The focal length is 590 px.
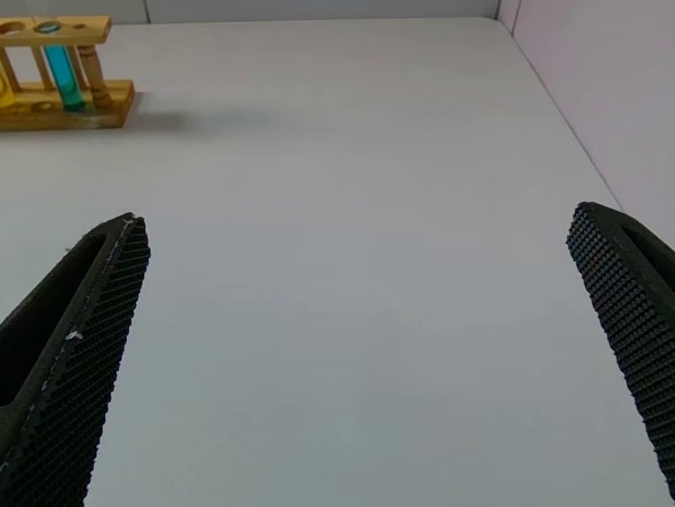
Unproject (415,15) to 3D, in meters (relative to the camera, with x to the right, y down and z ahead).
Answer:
(0.098, -0.300, 0.744)

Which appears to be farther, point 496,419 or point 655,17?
point 655,17

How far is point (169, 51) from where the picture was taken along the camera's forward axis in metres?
0.654

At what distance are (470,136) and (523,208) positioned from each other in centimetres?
10.8

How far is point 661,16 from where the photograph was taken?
420mm

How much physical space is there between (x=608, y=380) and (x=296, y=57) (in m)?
0.472

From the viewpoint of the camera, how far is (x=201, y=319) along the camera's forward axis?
0.337m

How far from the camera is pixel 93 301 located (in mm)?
93

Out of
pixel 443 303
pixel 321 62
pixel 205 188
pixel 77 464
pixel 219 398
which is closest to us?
pixel 77 464

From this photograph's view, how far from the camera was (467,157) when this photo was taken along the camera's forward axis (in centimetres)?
50.1

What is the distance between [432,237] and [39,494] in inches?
14.34

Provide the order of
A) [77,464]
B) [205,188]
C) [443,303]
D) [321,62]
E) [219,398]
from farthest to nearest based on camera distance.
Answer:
[321,62] > [205,188] > [443,303] > [219,398] > [77,464]

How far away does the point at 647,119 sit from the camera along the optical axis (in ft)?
1.415

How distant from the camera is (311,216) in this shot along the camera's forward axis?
428mm

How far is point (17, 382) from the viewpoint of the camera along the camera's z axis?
80 mm

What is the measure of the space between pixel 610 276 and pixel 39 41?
0.485 meters

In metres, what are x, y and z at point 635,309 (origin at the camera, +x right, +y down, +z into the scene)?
(0.053, 0.010, 0.106)

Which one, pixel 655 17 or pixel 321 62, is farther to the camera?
pixel 321 62

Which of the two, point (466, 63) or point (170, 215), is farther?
point (466, 63)

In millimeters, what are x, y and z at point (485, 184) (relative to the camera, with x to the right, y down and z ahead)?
(117, -55, 471)

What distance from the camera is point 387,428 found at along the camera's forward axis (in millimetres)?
289

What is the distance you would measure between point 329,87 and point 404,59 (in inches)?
4.33

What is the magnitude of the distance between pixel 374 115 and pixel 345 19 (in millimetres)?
247
